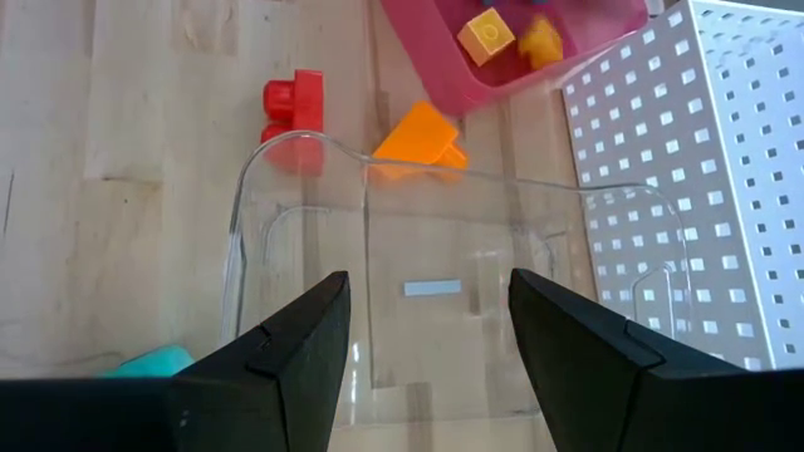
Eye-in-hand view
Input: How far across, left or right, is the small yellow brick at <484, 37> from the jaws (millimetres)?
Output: 56 to the right
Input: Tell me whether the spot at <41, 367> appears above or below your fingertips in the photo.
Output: below
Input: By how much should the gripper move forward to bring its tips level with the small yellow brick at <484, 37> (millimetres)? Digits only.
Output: 262
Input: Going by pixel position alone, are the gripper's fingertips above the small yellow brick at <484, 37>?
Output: no
